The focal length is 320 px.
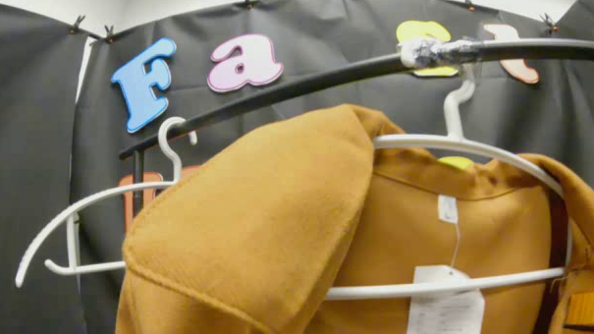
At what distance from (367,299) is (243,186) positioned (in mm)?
101

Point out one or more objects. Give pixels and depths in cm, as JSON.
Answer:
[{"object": "soft brown jacket", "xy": [242, 262], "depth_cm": 10.0}]

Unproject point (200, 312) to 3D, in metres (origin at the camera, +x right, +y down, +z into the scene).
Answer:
(-0.046, 0.078, 0.130)

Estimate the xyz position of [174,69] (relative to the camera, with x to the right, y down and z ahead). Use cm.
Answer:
(-33.9, -33.9, 82.8)

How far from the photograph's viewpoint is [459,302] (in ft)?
0.509

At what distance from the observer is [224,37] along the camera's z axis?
0.853m

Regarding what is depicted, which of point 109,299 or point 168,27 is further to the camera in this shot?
point 168,27

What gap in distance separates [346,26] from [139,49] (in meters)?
0.632

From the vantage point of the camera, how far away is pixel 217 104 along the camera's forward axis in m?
0.799

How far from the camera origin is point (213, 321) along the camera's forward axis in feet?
0.424

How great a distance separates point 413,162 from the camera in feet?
0.619

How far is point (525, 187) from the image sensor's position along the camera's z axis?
0.187 meters

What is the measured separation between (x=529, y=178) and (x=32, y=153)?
984mm

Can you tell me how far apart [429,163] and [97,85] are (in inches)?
39.66

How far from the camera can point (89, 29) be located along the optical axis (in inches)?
34.52

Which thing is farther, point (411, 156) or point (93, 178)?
point (93, 178)

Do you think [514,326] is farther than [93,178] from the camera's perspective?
No

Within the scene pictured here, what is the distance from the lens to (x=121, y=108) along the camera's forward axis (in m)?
0.819
